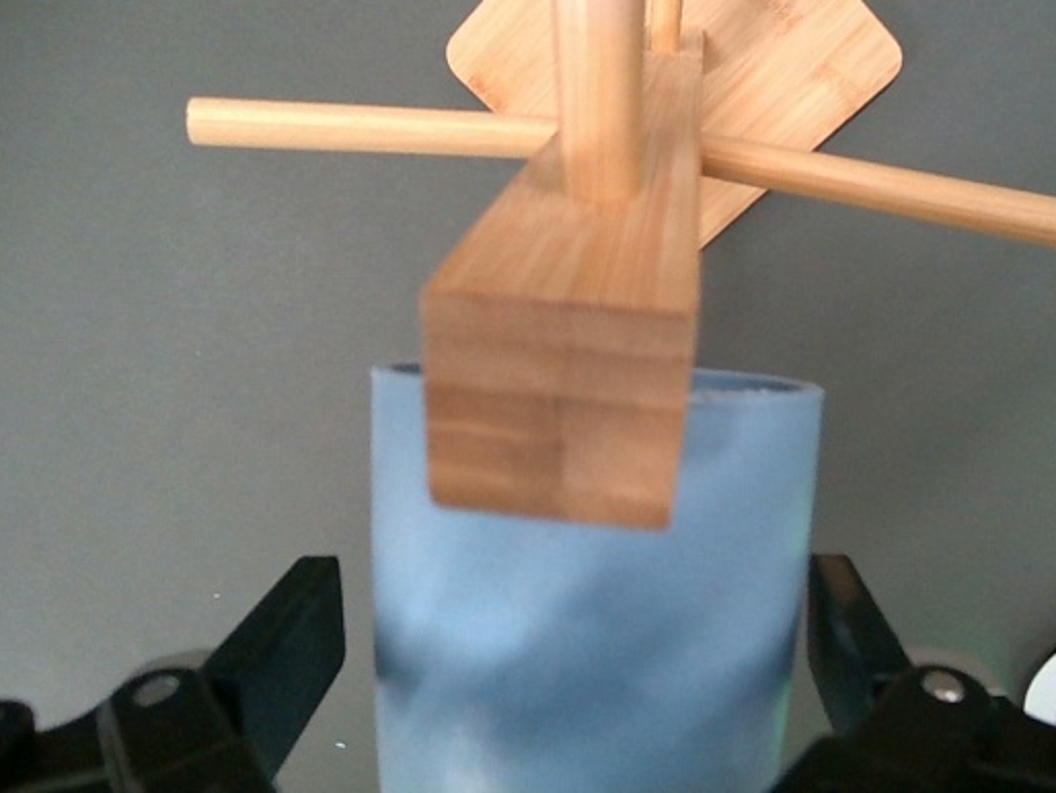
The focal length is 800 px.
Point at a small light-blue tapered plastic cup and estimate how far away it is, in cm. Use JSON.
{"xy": [561, 658], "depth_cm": 10.3}
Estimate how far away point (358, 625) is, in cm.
55.5
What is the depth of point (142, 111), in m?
0.430
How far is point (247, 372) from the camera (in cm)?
48.6
